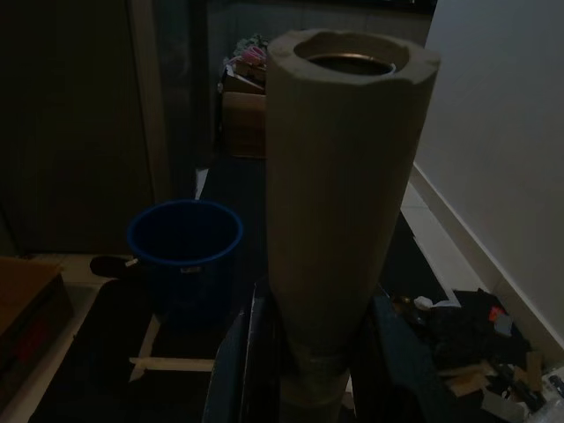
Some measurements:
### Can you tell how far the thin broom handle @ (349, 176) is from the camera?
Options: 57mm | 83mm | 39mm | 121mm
57mm

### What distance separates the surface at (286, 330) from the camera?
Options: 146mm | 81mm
81mm

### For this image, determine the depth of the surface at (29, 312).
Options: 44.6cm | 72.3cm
72.3cm

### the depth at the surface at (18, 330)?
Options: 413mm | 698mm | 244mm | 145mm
698mm

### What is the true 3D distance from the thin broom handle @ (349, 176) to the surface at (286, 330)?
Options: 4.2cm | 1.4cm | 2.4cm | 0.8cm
4.2cm

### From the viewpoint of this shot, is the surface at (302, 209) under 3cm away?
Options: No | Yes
No

